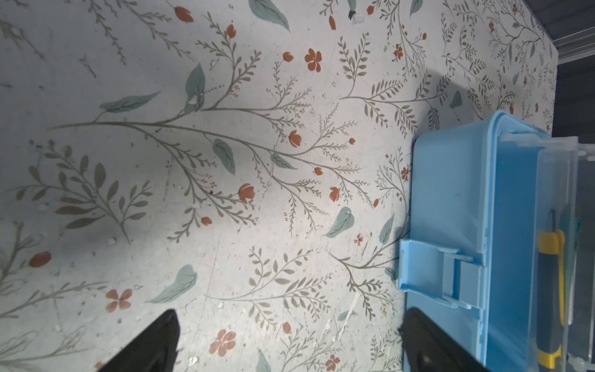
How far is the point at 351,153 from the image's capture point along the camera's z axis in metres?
0.207

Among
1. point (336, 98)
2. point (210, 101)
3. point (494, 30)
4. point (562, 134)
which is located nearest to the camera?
point (210, 101)

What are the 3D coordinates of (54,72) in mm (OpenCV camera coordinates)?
(-115, -50, 107)

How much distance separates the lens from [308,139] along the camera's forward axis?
18.3cm

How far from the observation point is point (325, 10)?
0.188 m

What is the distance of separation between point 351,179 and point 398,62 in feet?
0.415

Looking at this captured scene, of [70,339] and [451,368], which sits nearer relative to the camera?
[451,368]

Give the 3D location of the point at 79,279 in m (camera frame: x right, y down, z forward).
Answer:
(-0.109, 0.043, 0.113)

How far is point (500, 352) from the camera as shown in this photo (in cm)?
28.9

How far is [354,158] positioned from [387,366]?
204 mm

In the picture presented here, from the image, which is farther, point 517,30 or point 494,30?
point 517,30

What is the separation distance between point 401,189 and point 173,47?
224 millimetres

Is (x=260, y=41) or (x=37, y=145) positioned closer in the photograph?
(x=37, y=145)

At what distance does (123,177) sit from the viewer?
0.398ft

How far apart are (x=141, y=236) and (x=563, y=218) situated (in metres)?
0.366

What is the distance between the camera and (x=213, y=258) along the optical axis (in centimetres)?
14.7

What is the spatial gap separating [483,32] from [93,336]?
49.9cm

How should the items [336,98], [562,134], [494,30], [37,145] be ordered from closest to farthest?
1. [37,145]
2. [336,98]
3. [494,30]
4. [562,134]

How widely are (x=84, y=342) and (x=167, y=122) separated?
4.52 inches

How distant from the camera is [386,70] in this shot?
0.746 feet

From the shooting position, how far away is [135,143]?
12.4 cm

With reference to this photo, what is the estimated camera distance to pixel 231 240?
6.02 inches

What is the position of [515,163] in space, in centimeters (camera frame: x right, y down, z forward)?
(23.4, -2.3, 25.7)
